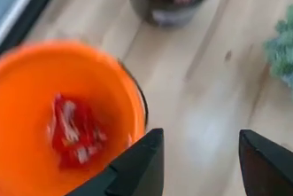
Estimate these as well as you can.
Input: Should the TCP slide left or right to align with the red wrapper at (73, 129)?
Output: Left.
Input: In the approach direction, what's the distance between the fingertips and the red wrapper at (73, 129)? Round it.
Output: 23 cm.
